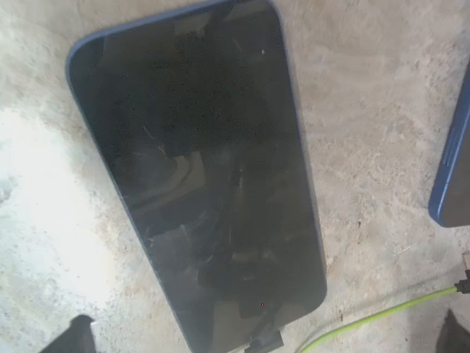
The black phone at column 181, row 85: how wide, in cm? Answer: 6.9 cm.
